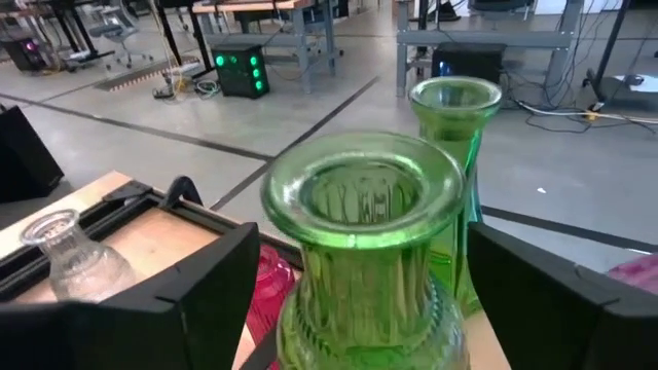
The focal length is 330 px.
[request] Tell me how far into the scene the spot at <537, 217> sits, measured from the camera. Measure in meters.
[reply] 1.61m.
[request] How much farther off is the spot at <185, 205> than the spot at <270, 310>? Measure in meters.
[reply] 0.26m.
[request] Hey, which is nearer the camera, the spot at <520, 132> or the spot at <638, 32>?
[reply] The spot at <520, 132>.
[request] how far the spot at <307, 82> from the spot at <638, 32>
Measure in meters.
[reply] 3.42m.
[request] What is the depth value of the spot at <385, 83>? Measure in meters.
[reply] 3.18m.
[request] What is the true 3D distance from the spot at <537, 217> to the spot at <185, 205>? Measure in meters.
[reply] 1.65m.
[request] From the viewpoint of this shot, is the spot at <307, 82> under 7m away? (yes/no)
[reply] Yes.
